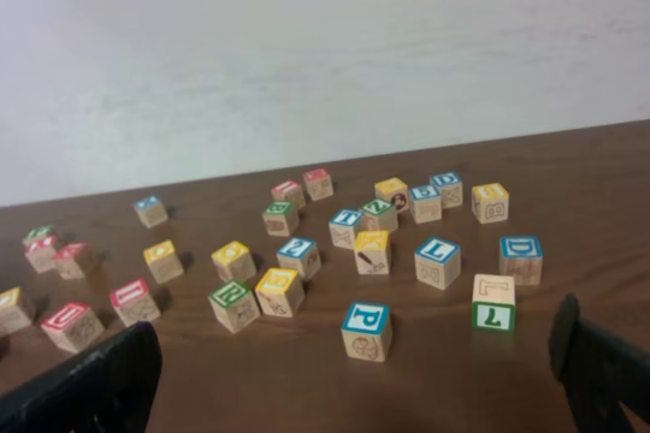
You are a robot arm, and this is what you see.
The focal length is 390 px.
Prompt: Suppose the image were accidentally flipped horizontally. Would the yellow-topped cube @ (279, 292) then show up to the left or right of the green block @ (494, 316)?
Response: Right.

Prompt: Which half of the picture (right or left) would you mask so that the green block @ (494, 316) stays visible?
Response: Left.

